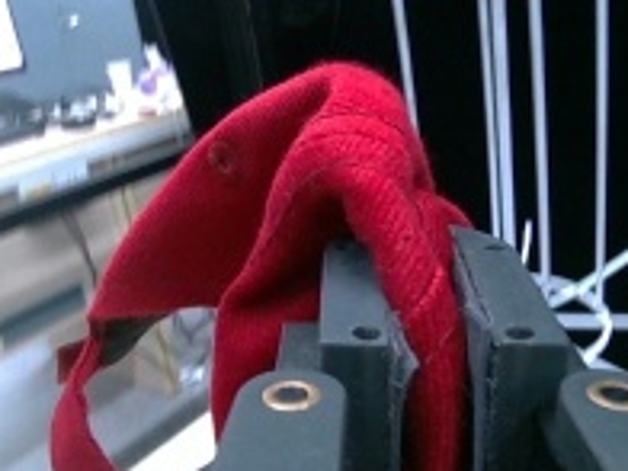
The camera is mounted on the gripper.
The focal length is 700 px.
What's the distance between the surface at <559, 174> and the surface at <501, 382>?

Best guess: 130.7 centimetres.

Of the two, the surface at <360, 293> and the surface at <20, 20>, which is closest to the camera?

I'd say the surface at <360, 293>.

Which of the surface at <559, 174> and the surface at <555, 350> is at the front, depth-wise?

Looks like the surface at <555, 350>.

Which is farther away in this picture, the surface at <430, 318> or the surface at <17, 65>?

Looks like the surface at <17, 65>.

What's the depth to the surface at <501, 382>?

It's 7.7 centimetres away.

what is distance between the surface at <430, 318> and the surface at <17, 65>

My estimate is 205.6 centimetres.

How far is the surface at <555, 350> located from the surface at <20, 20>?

That's roughly 224.7 centimetres.

